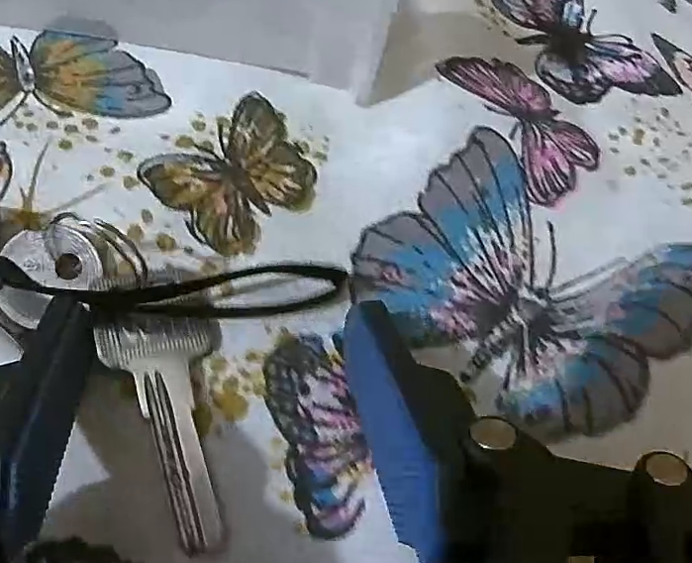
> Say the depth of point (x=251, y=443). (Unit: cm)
11.5 centimeters
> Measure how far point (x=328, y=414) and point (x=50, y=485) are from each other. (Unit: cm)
5.6 centimeters
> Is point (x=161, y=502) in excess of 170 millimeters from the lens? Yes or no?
no
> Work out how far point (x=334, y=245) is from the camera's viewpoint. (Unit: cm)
14.2 centimeters
